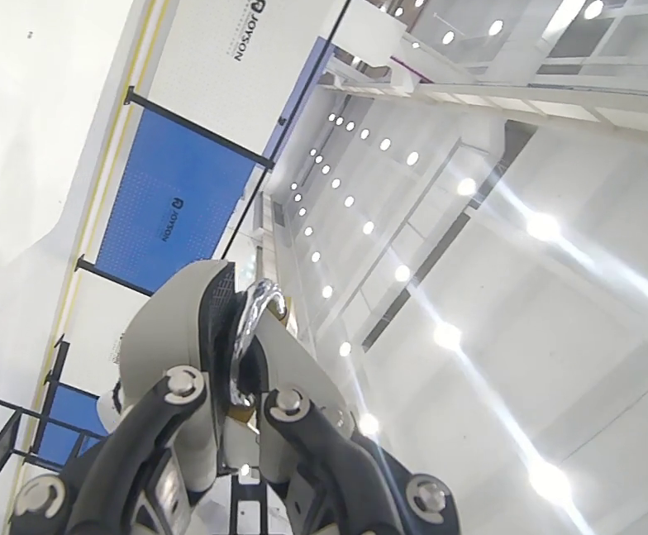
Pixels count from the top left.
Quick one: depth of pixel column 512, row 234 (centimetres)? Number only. 916.3
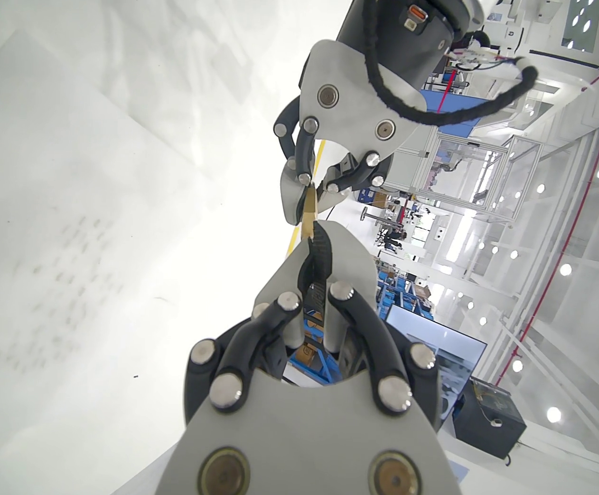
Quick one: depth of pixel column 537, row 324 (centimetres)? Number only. 407.0
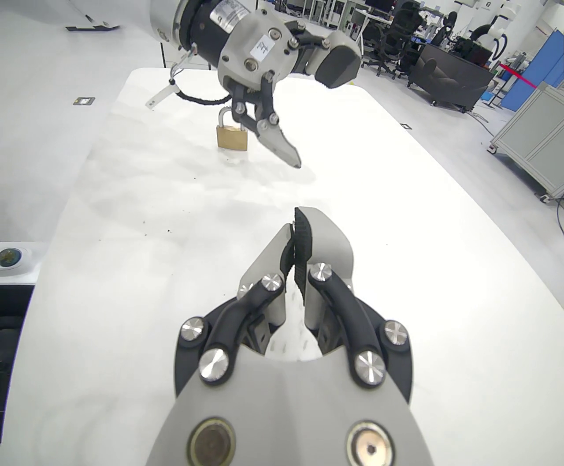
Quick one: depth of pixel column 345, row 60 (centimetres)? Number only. 20.2
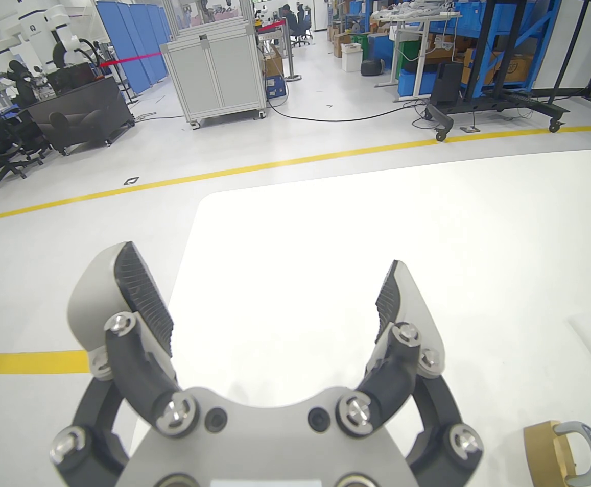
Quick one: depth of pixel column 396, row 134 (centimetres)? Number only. 212.5
